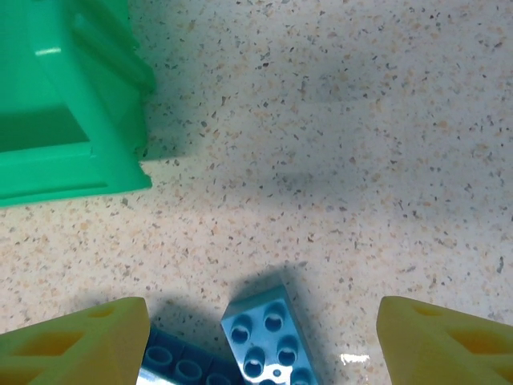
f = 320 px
Q1. Tapping the pale brick at (268,341) on its left side as the camera sees it: will that move the pale brick at (268,341) away from the dark brick at (186,363)?
Options: yes | no
A1. yes

Q2. Which way would you flick the dark brick at (186,363), left or right from the camera's view, to widen its gap to the pale brick at (268,341)?
Options: left | right
A2. left

